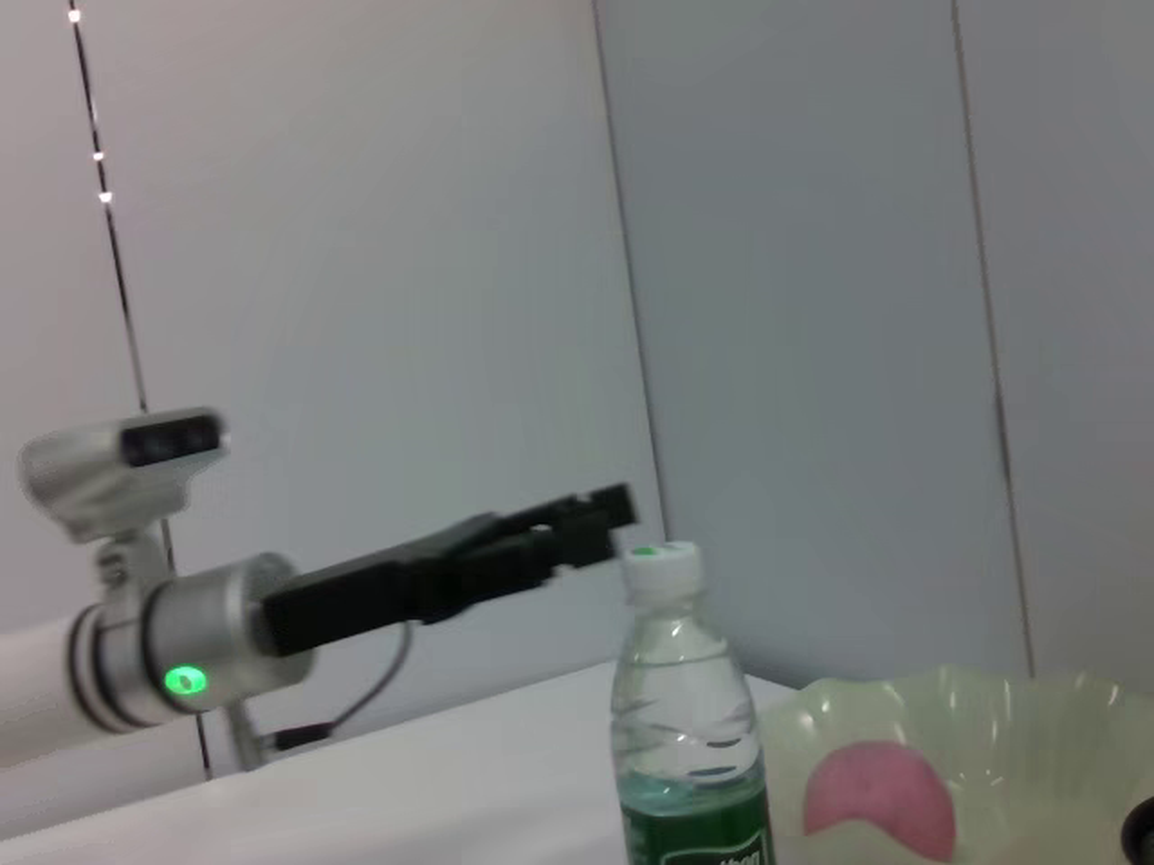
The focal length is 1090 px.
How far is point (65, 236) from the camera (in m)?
0.748
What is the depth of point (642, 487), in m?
0.947
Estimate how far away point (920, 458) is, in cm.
66.8
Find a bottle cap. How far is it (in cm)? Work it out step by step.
Location: (662, 572)
Edges: (624, 579), (701, 567)
Span in the image = √((701 − 624)² + (579 − 567)²) = 78 px
Actual span ≈ 3.0 cm
Depth = focal length × actual span / span in the image = 1090 × 3.0 / 78 = 41.9 cm
